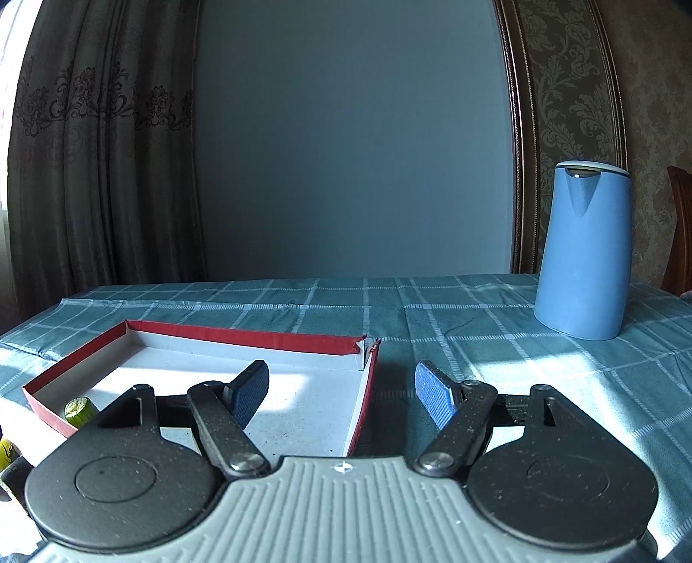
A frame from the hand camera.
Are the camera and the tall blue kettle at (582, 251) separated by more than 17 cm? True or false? true
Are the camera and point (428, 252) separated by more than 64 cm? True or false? true
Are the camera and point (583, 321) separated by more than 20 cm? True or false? true
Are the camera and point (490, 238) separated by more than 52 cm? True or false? true
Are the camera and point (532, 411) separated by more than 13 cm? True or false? false
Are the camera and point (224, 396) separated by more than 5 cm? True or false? true
